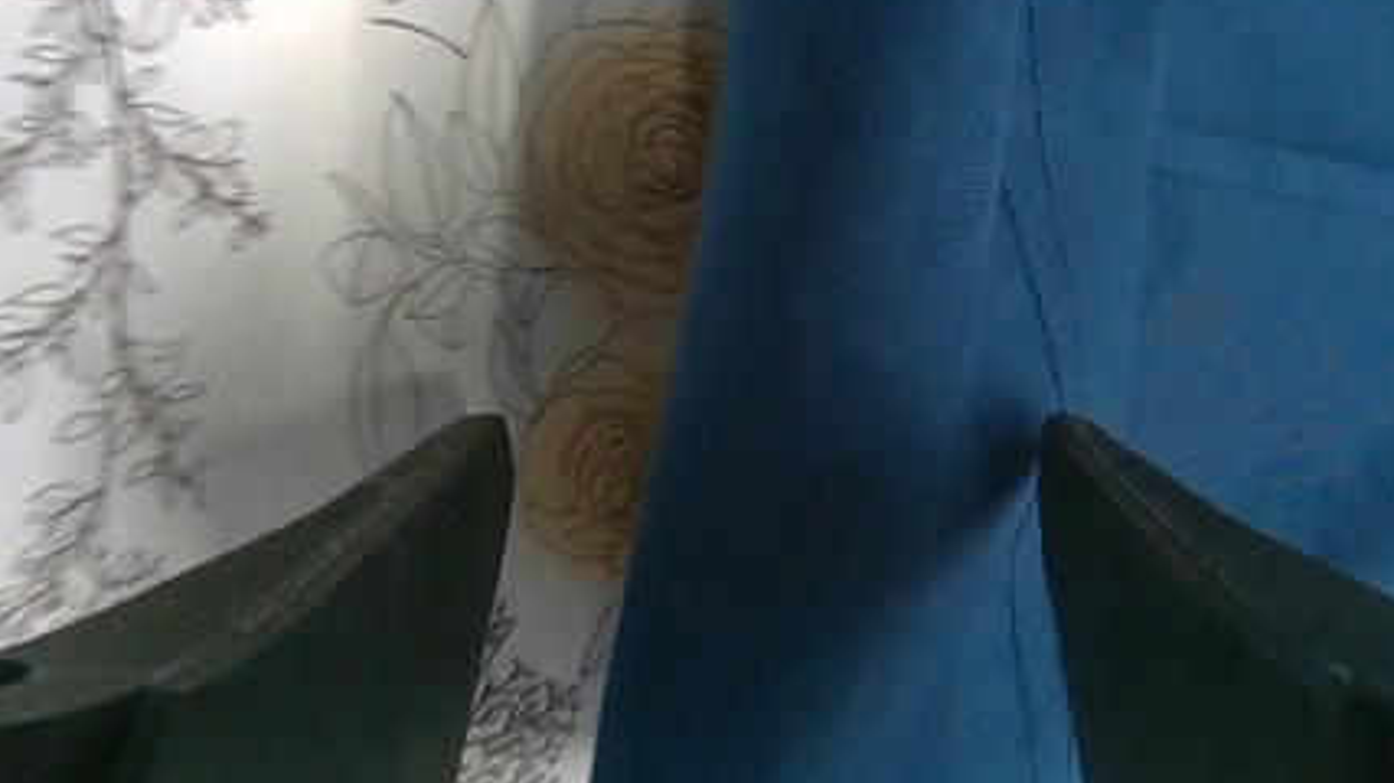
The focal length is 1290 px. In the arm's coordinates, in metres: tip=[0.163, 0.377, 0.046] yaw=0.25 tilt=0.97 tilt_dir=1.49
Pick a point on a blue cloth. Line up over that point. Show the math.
Blue cloth: pixel (1278, 53)
Spot straight below the gripper: (683, 427)
Offset right in the image ~ 0.096 m
Offset up in the image ~ 0.057 m
Image right, in the arm's axes = (cos(yaw), sin(yaw)) = (cos(0.25), sin(0.25)) = (0.969, 0.247)
Image up, in the arm's axes = (-sin(yaw), cos(yaw)) = (-0.247, 0.969)
Move = offset right * image right + offset up * image up = 0.096 * (0.969, 0.247) + 0.057 * (-0.247, 0.969) = (0.079, 0.079) m
New position = tip + move = (0.163, 0.377) + (0.079, 0.079) = (0.242, 0.456) m
Length of the move = sqrt(0.079**2 + 0.079**2) = 0.112 m
Lined up before moving (within 0.02 m)? 0.112 >= 0.02, so no
